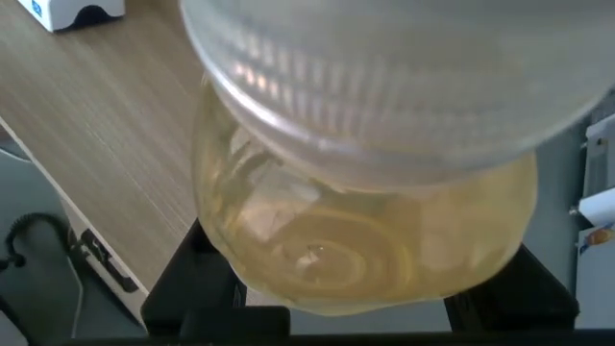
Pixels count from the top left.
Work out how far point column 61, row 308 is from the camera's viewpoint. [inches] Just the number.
31.8
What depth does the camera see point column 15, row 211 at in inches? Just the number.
34.5
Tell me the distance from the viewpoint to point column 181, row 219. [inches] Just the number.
14.7
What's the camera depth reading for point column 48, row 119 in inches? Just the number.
14.3
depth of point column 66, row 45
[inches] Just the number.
16.8
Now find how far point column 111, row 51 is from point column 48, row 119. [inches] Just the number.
5.9
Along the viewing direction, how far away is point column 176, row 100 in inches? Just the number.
18.2
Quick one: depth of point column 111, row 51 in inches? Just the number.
17.9
